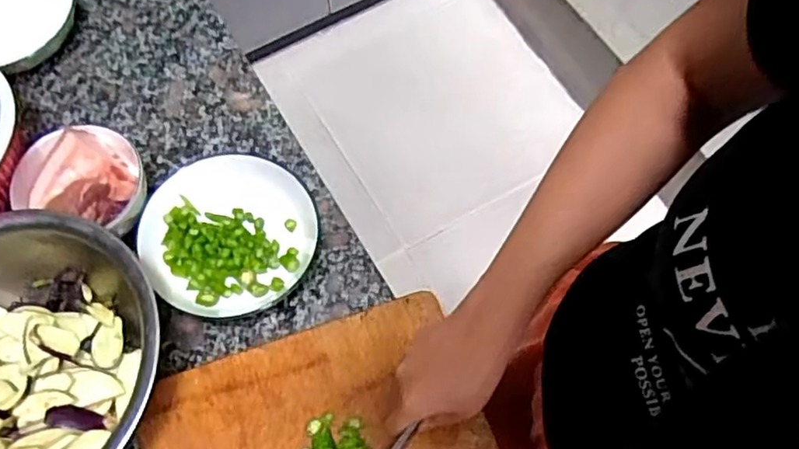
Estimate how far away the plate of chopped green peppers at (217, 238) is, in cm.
60.7
